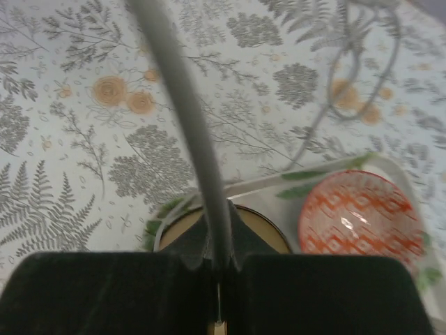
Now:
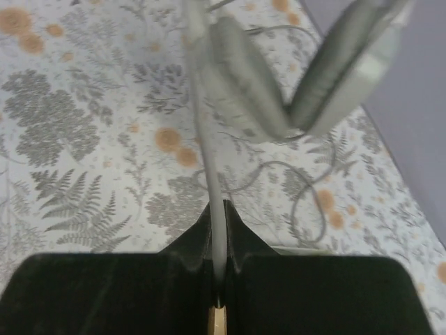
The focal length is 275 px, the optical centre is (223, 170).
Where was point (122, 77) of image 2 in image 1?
[32, 38]
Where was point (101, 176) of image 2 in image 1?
[44, 160]
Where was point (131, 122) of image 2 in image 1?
[59, 86]
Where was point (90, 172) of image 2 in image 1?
[29, 160]
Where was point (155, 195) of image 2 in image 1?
[116, 160]
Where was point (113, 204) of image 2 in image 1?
[69, 189]
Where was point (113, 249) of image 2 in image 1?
[86, 242]
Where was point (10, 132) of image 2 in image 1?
out of view
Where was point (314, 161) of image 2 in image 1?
[311, 49]
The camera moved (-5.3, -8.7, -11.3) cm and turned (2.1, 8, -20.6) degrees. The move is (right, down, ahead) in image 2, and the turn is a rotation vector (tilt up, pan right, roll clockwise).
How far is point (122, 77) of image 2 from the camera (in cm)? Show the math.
In image 1: (32, 38)
Lens distortion: small
Corrected for the turn = (32, 38) rotated by (-2.1, -8, 20.6) degrees = (40, -32)
Shift in y = -32 - 77 = -109 px
Pixels from centre = -32 - 170 = -202 px
Depth = (focal length * move down - pixels from centre * move ahead) / shift = (275 * (-8.7) - (-202) * (-11.3)) / (-109) = (-2392.5 - 2282.6) / (-109) = -4675.1 / (-109) = 42.9 cm
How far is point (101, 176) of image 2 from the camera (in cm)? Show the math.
In image 1: (44, 160)
Lens distortion: small
Corrected for the turn = (44, 160) rotated by (-2.1, -8, 20.6) degrees = (1, 93)
Shift in x = 1 - 101 = -100 px
Pixels from centre = 1 - 223 = -222 px
Depth = (focal length * move right - pixels from centre * move ahead) / shift = (275 * (-5.3) - (-222) * (-11.3)) / (-100) = (-1457.5 - 2508.6) / (-100) = -3966.1 / (-100) = 39.7 cm
